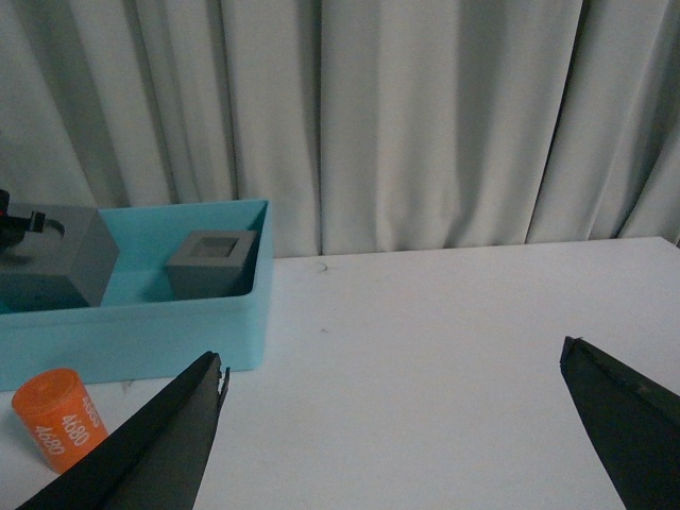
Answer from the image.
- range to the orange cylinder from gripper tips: 32.8 centimetres
